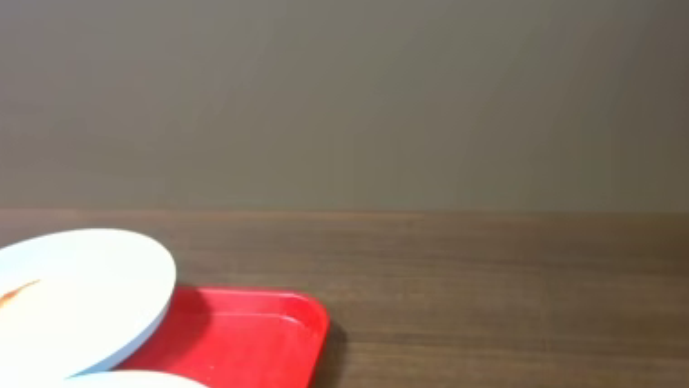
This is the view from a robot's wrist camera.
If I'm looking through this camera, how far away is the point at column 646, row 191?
Roughly 56cm
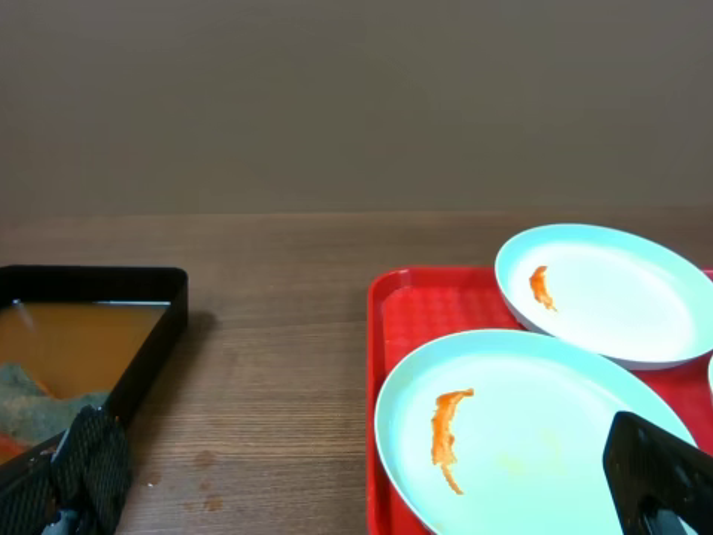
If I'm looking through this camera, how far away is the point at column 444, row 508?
Roughly 26cm
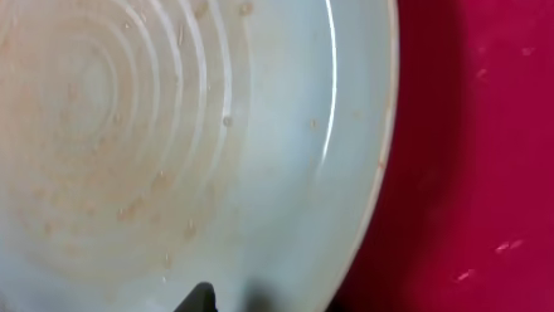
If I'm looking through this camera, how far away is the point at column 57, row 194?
Roughly 12cm
